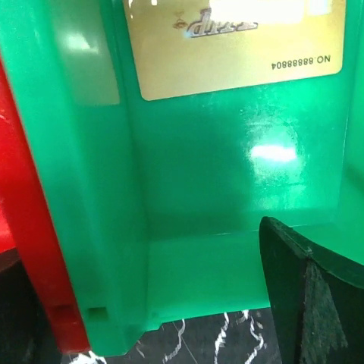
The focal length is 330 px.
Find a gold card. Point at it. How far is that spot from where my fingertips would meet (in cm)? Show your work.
Where the fingertips would meet: pixel (173, 224), depth ~ 14.9 cm
Gold card: pixel (237, 49), depth ~ 13.5 cm
Forward = object depth - fingertip depth = 13.5 - 14.9 = -1.4 cm
Right of the fingertips ~ 2.7 cm
Down from the fingertips ~ -7.3 cm
Distance = sqrt(forward**2 + right**2 + down**2) = sqrt((-1.4)**2 + 2.7**2 + (-7.3)**2) = 7.9 cm
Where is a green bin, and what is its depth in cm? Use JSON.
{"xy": [73, 152], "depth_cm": 7.6}
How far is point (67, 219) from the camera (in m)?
0.083
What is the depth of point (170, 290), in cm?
15.4
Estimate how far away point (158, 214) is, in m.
0.167
